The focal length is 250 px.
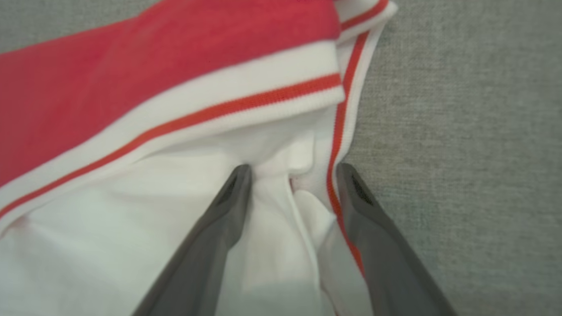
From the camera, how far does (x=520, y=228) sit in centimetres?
8.2

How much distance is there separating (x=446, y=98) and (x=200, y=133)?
0.09 metres

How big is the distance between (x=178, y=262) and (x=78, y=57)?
0.374 ft

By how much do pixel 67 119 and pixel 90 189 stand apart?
3.4 centimetres

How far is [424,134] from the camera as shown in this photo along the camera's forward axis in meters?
0.09

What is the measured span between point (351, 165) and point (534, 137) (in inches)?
2.43

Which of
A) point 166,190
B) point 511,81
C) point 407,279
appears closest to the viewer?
point 407,279

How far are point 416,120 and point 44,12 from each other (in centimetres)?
20.0

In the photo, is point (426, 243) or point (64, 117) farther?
point (64, 117)

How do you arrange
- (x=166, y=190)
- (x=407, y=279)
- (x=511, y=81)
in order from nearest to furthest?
(x=407, y=279) < (x=511, y=81) < (x=166, y=190)

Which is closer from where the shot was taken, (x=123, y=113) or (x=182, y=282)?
(x=182, y=282)

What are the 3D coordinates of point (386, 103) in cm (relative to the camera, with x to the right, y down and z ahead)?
(3.9, -2.0, 9.1)

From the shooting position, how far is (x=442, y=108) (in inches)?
3.42

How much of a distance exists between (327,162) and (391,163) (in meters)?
0.02

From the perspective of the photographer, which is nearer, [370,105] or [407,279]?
[407,279]

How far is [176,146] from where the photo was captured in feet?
0.33

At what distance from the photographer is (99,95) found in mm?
104

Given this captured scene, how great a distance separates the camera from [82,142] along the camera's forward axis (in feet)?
0.36

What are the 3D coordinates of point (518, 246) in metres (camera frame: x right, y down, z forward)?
(0.081, 0.030, 0.082)

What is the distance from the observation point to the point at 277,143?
0.317 feet

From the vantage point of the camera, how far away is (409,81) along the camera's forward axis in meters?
0.09

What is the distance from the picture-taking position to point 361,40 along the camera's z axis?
9.2 centimetres

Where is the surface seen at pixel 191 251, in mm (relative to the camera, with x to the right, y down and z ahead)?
(-25, 26, 70)
